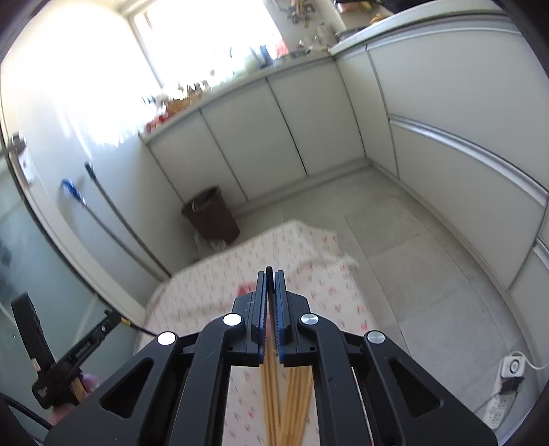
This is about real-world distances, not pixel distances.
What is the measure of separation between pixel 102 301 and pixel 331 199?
1157 mm

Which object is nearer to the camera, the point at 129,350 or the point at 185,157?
the point at 129,350

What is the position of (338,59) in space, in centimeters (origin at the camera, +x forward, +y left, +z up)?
(82.0, -35.7, 88.9)

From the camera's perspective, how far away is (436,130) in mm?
448

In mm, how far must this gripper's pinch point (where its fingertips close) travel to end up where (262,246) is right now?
487

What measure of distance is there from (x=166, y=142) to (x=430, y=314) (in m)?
1.48

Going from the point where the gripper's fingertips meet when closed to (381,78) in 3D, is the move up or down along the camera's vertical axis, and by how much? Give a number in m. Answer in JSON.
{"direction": "up", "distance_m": 0.615}

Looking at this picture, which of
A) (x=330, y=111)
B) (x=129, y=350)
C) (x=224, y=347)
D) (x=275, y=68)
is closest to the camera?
(x=224, y=347)

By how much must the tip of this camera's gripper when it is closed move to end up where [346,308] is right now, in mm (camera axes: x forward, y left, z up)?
(233, -143, -119)

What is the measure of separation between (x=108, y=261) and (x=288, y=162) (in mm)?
1066

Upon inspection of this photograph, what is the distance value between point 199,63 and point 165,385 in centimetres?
196.5

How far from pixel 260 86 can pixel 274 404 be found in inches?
49.43

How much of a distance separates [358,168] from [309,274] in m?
1.04

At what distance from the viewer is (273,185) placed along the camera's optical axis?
1.30 m

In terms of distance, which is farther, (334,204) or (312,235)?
(334,204)

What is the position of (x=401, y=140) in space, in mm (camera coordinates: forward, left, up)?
(692, -536, 355)

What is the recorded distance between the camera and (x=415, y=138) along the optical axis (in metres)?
0.59

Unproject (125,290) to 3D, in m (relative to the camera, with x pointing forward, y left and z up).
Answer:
(0.649, 0.559, -0.244)

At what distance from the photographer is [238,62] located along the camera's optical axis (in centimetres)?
119.1

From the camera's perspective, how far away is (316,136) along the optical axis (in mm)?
1127

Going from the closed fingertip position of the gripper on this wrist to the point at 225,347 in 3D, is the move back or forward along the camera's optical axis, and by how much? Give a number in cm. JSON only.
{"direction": "back", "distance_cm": 6.3}

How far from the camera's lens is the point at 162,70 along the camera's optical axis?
4.269 ft

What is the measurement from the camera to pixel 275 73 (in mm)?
910

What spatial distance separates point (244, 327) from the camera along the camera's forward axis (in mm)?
77

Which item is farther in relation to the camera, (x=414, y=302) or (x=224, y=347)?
(x=414, y=302)

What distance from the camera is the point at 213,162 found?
1.19 meters

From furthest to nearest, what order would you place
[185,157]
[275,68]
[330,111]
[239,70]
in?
[239,70], [185,157], [330,111], [275,68]
